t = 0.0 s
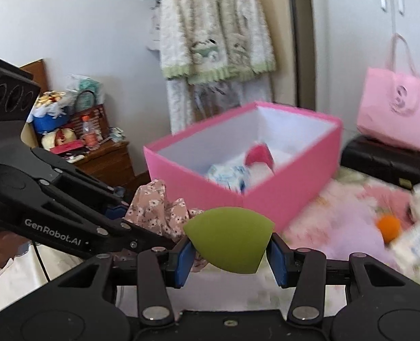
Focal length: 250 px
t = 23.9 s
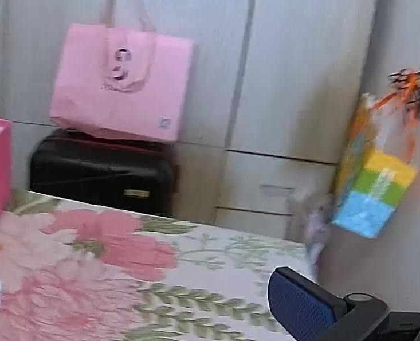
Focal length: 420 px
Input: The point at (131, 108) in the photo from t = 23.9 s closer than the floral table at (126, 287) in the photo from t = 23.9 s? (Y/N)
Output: N.
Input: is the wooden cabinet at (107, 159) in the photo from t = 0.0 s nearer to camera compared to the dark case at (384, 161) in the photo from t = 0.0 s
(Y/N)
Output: N.
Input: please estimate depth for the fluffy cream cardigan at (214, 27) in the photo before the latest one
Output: 38.1 inches.
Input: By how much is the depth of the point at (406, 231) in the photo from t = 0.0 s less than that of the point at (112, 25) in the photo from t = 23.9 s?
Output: 30.0 inches.
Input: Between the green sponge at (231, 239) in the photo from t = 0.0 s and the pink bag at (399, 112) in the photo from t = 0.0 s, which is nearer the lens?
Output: The green sponge.
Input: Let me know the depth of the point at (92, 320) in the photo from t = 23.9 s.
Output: 14.4 inches.
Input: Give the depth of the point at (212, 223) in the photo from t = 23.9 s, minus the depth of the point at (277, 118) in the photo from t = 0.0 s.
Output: 31.1 inches.
